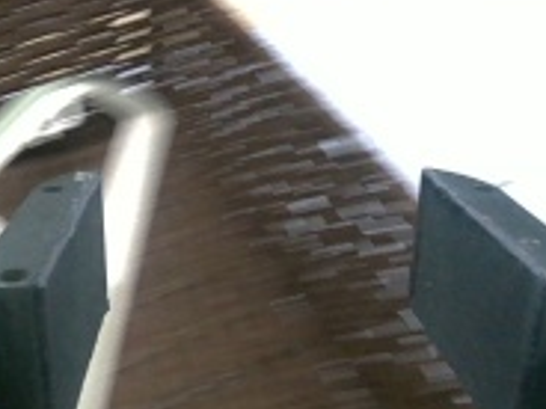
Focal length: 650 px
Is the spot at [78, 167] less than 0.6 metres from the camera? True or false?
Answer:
True.
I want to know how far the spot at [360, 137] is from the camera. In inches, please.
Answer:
8.5 inches.
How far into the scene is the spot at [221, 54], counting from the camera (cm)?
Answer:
28.0 centimetres.
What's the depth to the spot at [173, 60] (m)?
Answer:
0.326 metres.
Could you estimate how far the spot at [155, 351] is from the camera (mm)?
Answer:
272 millimetres.
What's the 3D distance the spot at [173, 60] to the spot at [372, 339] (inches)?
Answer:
6.7 inches.
